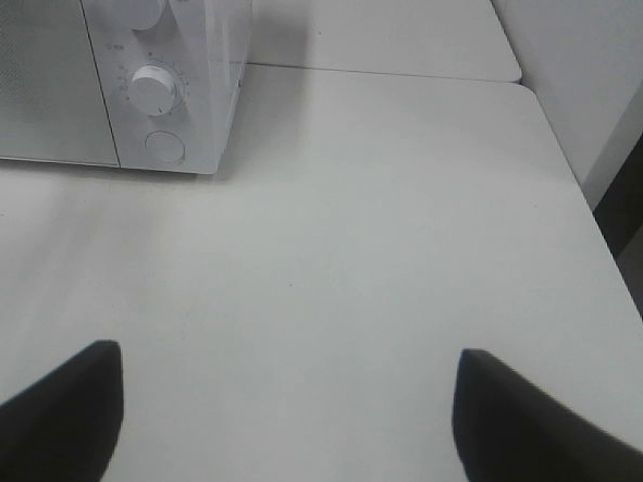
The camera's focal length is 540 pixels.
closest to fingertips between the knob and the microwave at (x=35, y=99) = the knob
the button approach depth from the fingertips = 40 cm
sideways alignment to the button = left: 11 cm
